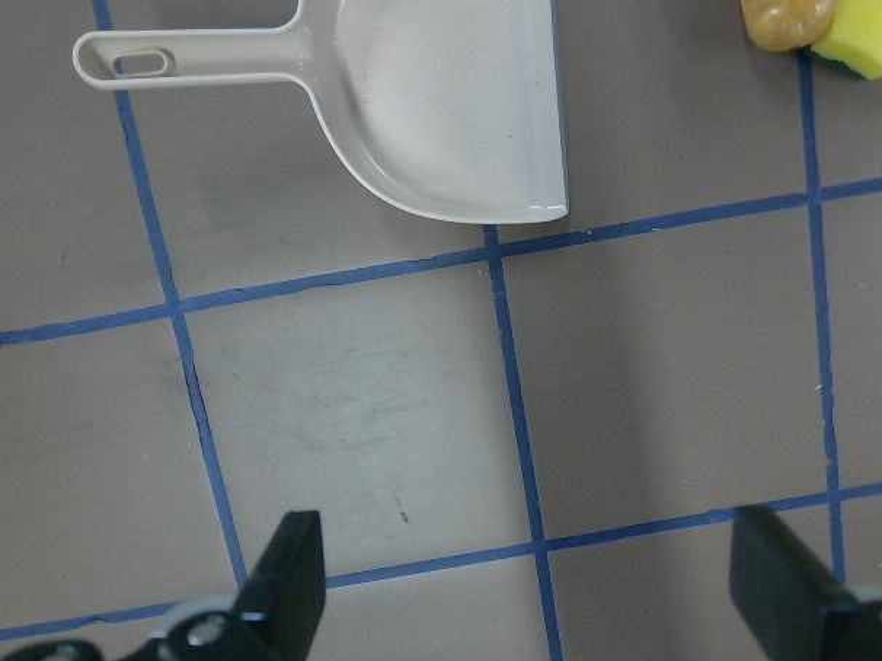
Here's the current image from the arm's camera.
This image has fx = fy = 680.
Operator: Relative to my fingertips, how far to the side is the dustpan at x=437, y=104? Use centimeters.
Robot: Best guess: 4.7 centimeters left.
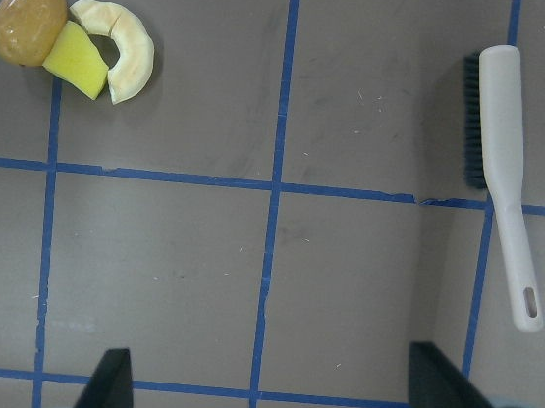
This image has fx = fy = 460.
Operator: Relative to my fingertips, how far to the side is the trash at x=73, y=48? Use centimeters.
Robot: Best guess: 17.4 centimeters left.
